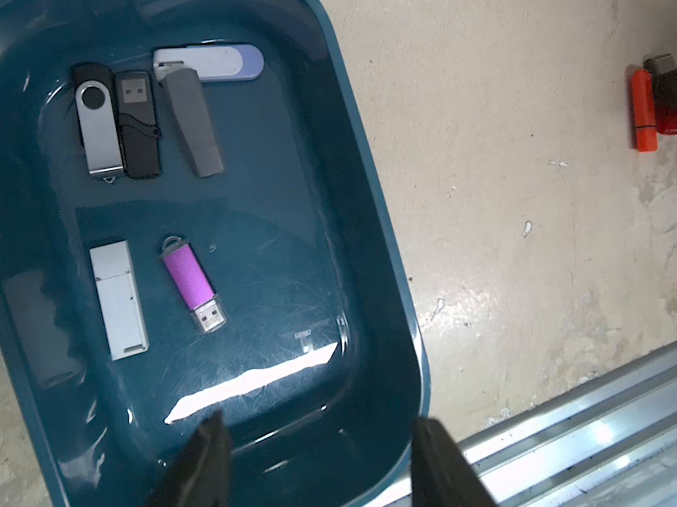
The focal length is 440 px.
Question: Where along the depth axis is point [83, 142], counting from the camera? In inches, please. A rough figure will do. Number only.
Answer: 9

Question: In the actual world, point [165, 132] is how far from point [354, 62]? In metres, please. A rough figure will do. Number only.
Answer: 0.12

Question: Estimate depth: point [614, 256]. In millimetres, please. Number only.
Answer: 323

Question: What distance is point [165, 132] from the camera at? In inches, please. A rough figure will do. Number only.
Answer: 9

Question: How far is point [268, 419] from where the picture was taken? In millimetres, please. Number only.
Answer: 263

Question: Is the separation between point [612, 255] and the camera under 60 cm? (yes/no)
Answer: Yes

